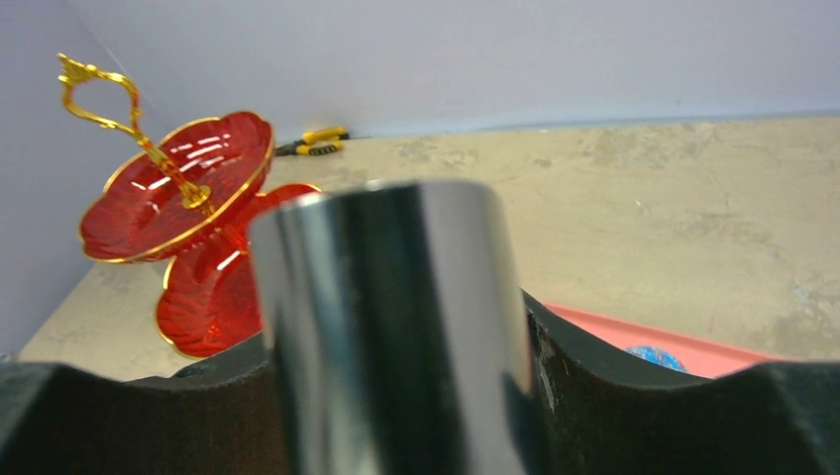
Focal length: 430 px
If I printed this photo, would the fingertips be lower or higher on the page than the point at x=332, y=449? Higher.
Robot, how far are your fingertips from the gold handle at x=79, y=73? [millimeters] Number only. 258
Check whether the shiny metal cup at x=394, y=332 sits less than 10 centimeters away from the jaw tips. Yep.
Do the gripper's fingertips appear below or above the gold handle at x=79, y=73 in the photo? Below.
